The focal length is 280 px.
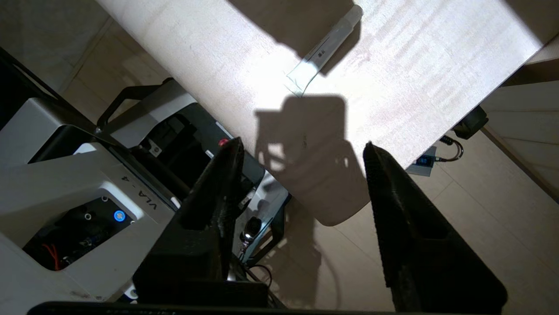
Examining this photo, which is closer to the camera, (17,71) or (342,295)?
(17,71)

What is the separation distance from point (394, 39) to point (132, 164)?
37.6 cm

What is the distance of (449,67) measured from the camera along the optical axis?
20.7 cm

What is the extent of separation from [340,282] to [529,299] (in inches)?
26.14

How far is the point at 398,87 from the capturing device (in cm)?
21.1

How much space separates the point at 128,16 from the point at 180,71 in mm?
56

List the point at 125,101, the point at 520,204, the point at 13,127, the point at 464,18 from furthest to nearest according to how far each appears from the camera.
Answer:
the point at 520,204 > the point at 125,101 > the point at 13,127 > the point at 464,18

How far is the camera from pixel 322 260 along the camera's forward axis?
1059mm

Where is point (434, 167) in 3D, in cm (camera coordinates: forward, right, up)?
(95.4, 52.1, -3.3)

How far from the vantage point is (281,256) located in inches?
42.42

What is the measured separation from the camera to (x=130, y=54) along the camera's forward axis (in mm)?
979

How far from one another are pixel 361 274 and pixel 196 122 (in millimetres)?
802

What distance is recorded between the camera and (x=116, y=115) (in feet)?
2.624

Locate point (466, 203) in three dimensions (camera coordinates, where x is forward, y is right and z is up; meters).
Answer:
(0.962, 0.636, -0.157)

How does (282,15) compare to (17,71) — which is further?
(17,71)

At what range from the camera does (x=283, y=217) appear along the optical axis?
815 mm

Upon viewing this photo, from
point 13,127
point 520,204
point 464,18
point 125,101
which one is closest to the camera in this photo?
point 464,18

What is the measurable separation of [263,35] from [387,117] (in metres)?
0.111

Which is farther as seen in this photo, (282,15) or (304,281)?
(304,281)

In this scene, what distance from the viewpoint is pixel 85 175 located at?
1.059 feet

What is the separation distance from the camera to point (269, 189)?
76.3 centimetres

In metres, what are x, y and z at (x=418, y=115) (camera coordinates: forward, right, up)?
(0.213, 0.104, 0.032)

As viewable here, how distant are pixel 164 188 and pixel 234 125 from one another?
0.840ft
